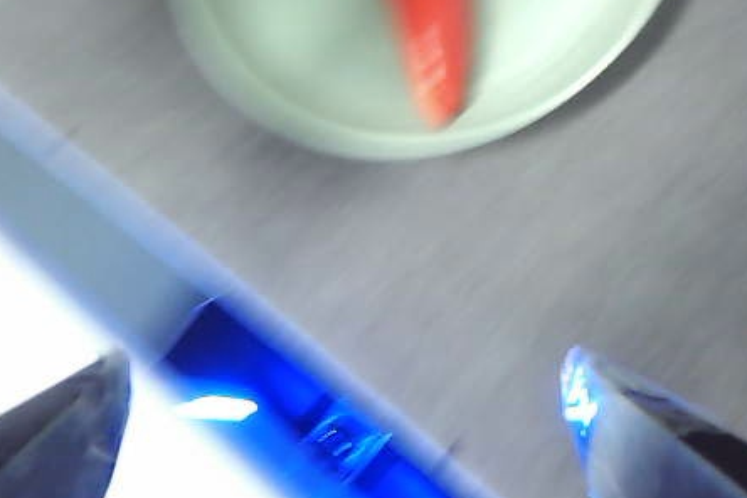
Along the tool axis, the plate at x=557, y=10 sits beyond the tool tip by 19 centimeters.
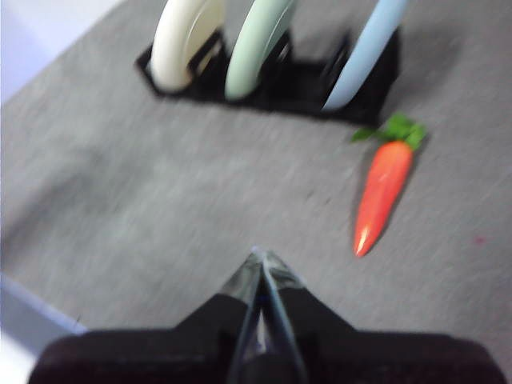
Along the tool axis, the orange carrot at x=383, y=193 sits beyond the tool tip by 25 centimeters.
